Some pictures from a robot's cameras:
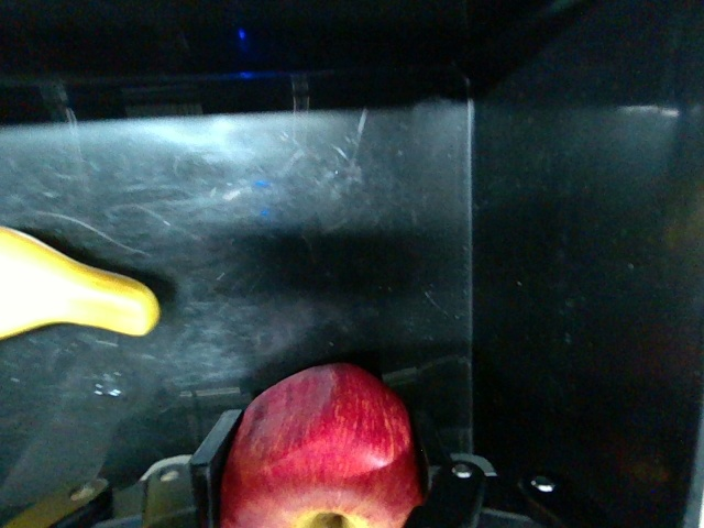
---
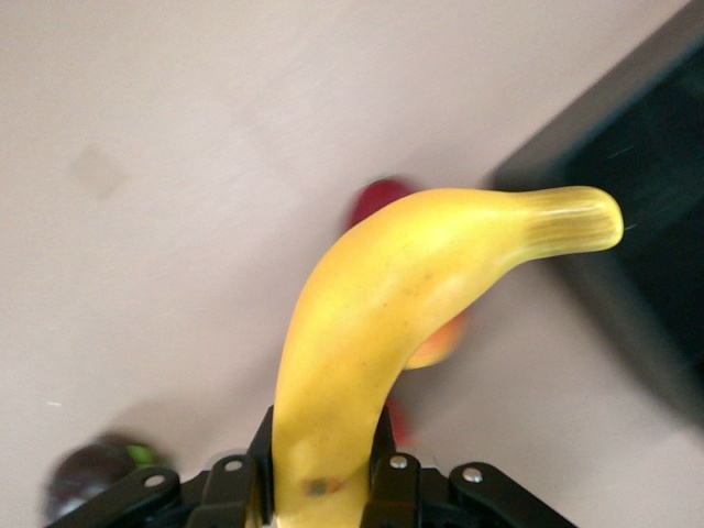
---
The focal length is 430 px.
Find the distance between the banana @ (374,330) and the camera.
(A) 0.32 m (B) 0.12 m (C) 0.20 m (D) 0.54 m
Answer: B
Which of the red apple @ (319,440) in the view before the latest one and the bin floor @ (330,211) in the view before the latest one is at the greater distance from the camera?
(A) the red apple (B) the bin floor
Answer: B
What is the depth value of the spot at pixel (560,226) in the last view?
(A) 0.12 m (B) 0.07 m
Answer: A
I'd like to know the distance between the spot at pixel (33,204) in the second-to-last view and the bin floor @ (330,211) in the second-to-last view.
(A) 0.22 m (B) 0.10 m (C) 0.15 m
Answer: B
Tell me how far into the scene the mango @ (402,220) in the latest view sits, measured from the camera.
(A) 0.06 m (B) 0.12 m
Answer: B
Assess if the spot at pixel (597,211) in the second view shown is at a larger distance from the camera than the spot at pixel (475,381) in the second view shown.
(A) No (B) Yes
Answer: A
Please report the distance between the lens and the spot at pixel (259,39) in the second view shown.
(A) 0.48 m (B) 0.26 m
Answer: B
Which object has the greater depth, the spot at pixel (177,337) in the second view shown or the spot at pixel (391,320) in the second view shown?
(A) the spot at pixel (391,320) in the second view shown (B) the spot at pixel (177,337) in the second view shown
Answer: B
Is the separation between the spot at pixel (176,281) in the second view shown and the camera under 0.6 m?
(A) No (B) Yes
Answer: B
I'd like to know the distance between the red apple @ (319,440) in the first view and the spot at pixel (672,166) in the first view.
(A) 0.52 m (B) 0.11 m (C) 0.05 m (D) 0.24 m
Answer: B
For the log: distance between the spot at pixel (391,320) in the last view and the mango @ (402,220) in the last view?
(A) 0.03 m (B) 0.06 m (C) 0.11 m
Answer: A
